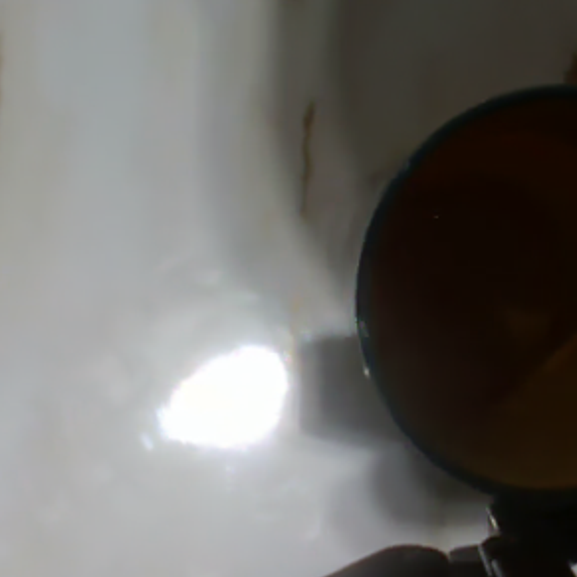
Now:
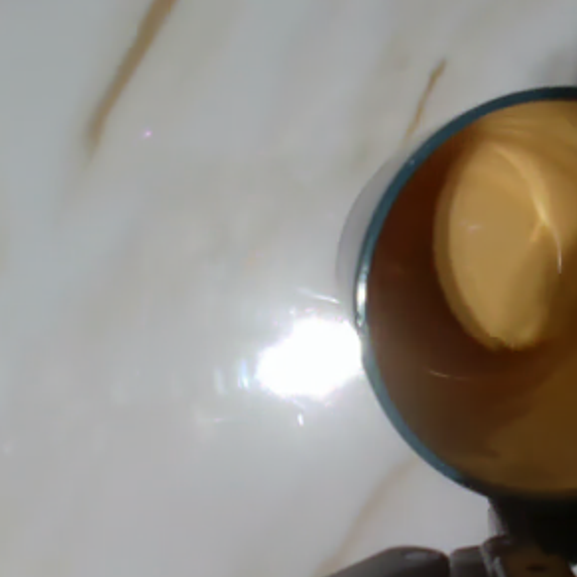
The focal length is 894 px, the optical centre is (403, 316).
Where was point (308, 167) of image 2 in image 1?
[210, 266]
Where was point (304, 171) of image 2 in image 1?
[207, 271]
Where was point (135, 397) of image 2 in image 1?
out of view
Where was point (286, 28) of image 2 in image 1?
[127, 128]
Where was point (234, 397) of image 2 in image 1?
[228, 540]
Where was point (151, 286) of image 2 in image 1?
[89, 460]
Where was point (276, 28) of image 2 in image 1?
[116, 132]
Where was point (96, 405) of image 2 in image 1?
out of view
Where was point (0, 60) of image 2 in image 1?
out of view
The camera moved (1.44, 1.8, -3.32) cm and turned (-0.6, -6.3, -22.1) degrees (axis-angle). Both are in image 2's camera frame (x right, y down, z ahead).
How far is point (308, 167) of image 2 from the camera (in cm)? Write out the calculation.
Match in image 1: (210, 266)
Lens distortion: small
Without the rotation = (210, 266) rotated by (0.6, 6.3, 22.1) degrees = (342, 208)
Parallax in y = 208 − 167 = 41 px
Pixels from centre = 208 − 316 = -108 px
Depth = (focal length × move down − pixels from centre × move ahead) / parallax = (894 × 1.8 − (-108) × (-3.32)) / 41 = (1609.2 − 358.56) / 41 = 1250.64 / 41 = 30.5 cm
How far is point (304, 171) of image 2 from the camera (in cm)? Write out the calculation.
Match in image 1: (207, 271)
Lens distortion: small
Without the rotation = (207, 271) rotated by (0.6, 6.3, 22.1) degrees = (338, 212)
Parallax in y = 212 − 171 = 41 px
Pixels from centre = 212 − 316 = -104 px
Depth = (focal length × move down − pixels from centre × move ahead) / parallax = (894 × 1.8 − (-104) × (-3.32)) / 41 = (1609.2 − 345.28) / 41 = 1263.92 / 41 = 30.8 cm
